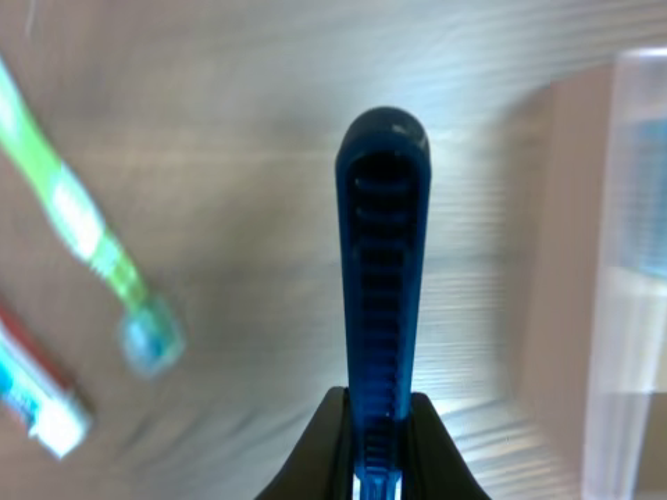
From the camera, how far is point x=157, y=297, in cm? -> 25.6
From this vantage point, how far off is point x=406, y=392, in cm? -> 7.4
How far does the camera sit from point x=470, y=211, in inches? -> 9.7
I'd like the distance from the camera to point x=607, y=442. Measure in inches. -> 10.8
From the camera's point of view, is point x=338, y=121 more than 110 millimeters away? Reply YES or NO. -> YES
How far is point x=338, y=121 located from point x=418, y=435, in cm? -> 19.4
